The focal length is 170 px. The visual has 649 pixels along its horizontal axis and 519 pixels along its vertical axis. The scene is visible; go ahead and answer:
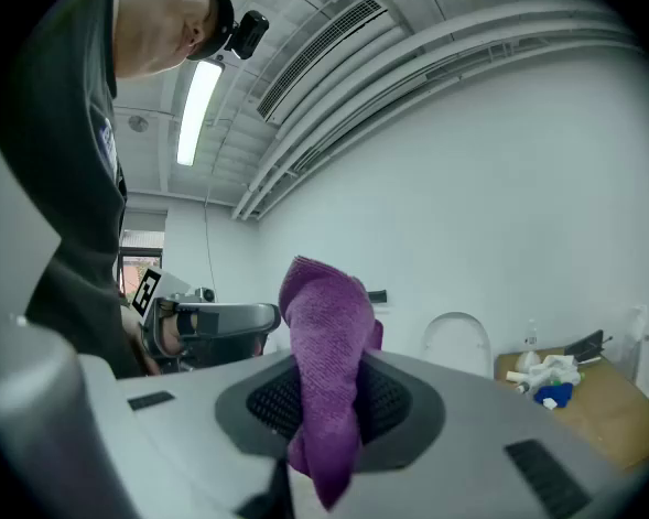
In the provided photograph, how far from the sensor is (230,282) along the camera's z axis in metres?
2.372

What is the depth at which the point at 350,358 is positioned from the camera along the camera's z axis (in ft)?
0.260

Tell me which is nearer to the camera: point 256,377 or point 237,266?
point 256,377

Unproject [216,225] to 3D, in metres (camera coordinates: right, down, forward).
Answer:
(-1.764, -0.566, 2.431)

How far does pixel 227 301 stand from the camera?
7.442 feet

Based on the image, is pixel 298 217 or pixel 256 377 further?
pixel 298 217

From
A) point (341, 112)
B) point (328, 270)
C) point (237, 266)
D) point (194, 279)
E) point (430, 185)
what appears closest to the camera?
point (328, 270)

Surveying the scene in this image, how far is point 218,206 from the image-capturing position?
2.508 m

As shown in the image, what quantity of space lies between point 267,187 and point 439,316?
2.186 metres

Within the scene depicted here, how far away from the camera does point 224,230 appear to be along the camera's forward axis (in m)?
2.491

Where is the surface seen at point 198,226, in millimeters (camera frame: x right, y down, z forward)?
(-1979, -532, 2252)

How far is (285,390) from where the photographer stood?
0.226ft

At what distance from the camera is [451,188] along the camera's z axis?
2.746 feet

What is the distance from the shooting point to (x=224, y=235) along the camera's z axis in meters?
2.475

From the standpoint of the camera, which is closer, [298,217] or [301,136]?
[301,136]

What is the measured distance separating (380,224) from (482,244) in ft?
2.257

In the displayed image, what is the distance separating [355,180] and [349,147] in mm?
395

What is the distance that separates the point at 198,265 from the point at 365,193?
8.002 ft

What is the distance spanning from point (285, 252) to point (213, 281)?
48.71 inches

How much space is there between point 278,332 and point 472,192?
259.4 cm

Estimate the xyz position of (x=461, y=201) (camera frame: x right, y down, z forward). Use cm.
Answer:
(81.7, -35.9, 79.8)

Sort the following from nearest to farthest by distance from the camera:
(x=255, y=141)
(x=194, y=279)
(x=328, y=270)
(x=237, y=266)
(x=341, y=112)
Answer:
(x=328, y=270) → (x=341, y=112) → (x=255, y=141) → (x=194, y=279) → (x=237, y=266)

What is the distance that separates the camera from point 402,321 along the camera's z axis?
1.030m
